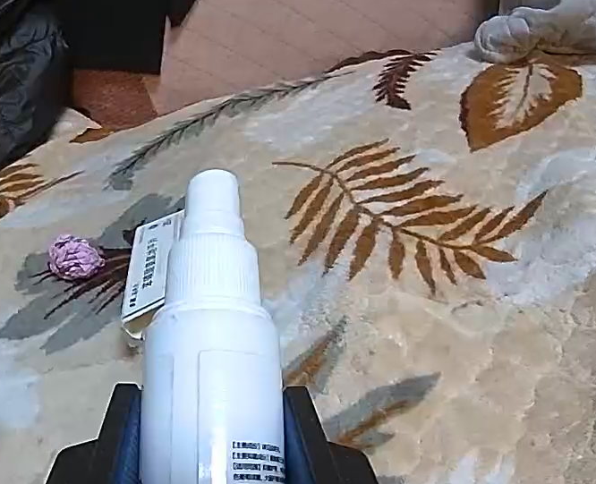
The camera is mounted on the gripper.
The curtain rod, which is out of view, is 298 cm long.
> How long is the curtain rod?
298 cm
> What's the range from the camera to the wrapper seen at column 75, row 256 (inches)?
12.3 inches
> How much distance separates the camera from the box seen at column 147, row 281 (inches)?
10.3 inches
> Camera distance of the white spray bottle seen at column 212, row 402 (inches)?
4.0 inches
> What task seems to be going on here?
The gripper seems to be picking up or holding a white bottle above a blanket.
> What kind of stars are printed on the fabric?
None; the print shows leaves.
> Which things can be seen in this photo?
White bottle, small white box, pink crumpled ball, leaf-patterned blanket, black gripper jaws
